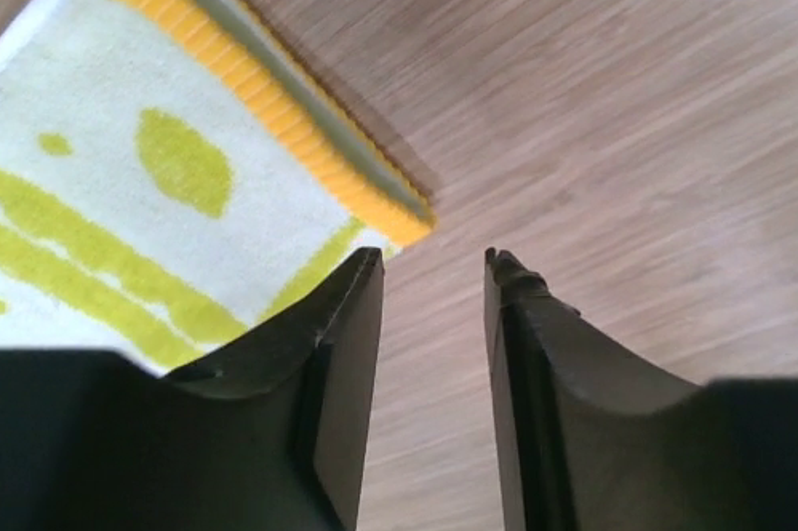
the yellow-print towel located at (146, 179) camera depth - 20.3cm
L/R of the yellow-print towel located at (146, 179) w.r.t. gripper - left
